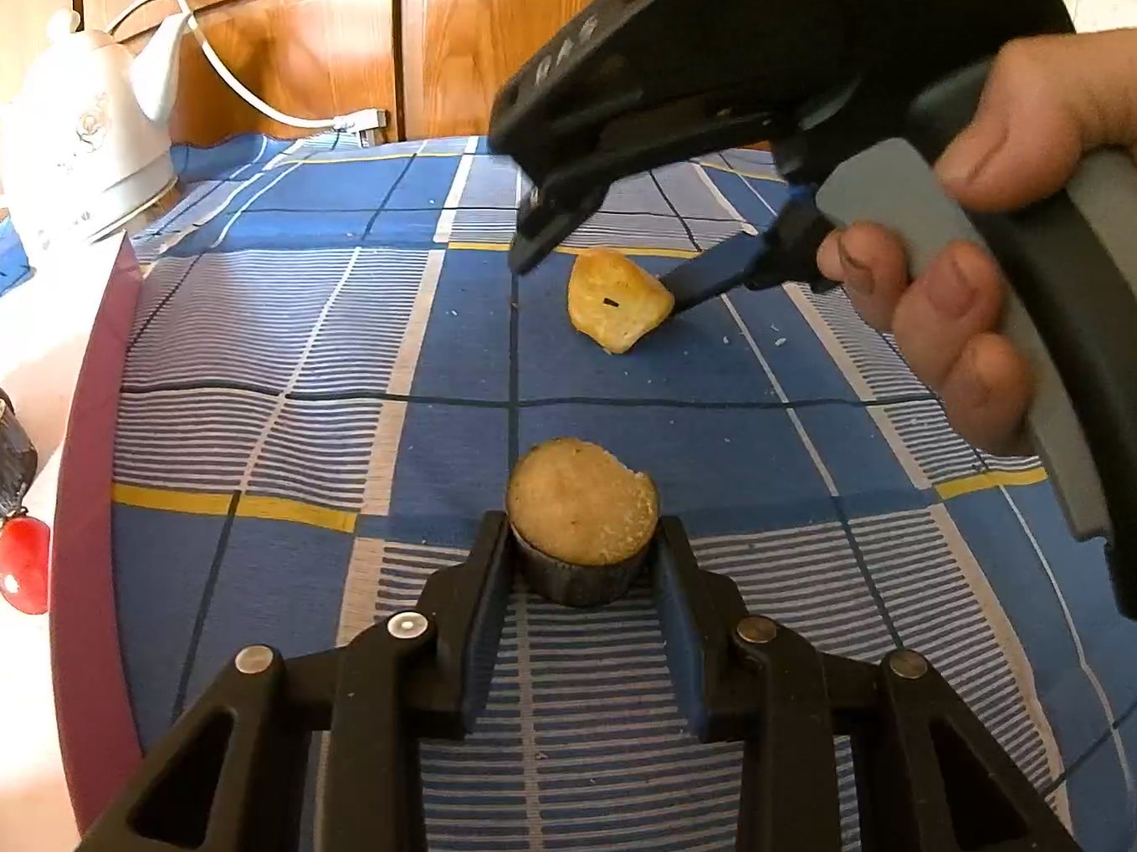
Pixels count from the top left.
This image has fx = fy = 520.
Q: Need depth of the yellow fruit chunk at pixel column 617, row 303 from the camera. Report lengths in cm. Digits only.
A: 17.7
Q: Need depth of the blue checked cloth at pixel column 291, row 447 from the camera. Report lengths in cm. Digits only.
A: 13.4
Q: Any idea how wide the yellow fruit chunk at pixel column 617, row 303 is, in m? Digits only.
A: 0.037
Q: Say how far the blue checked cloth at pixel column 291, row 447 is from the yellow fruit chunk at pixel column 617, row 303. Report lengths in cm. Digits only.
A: 11.7
